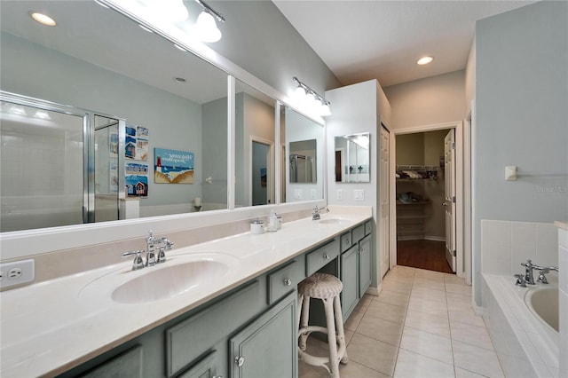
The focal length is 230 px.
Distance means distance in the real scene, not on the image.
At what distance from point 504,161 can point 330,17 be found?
1.96m

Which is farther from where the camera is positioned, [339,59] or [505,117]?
[339,59]

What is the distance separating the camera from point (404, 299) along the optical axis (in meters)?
2.37

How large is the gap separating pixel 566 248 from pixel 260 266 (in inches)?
41.3

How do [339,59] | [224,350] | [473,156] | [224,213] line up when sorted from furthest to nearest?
[339,59] → [473,156] → [224,213] → [224,350]

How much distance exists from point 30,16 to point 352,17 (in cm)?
216

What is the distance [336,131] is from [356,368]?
2217 mm

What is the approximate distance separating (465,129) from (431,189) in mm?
2495

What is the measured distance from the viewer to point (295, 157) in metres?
2.29

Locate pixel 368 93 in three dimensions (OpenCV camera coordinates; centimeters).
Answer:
(92, -104, 249)

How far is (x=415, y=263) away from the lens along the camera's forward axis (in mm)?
3477

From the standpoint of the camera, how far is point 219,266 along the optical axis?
3.13ft

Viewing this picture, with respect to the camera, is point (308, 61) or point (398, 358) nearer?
point (398, 358)

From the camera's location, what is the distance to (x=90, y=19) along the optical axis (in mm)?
901

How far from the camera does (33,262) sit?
723 millimetres

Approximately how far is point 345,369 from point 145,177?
165 cm

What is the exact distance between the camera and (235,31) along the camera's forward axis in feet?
4.94

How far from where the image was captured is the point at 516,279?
1.86 metres

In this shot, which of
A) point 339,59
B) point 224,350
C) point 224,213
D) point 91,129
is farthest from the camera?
point 339,59

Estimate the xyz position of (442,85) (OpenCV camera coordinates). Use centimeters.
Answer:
(210, -137, 303)

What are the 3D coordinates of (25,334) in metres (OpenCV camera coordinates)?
(-0.53, 0.30, 0.47)

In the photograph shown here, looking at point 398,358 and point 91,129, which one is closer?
point 91,129

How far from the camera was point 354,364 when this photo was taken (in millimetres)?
1511
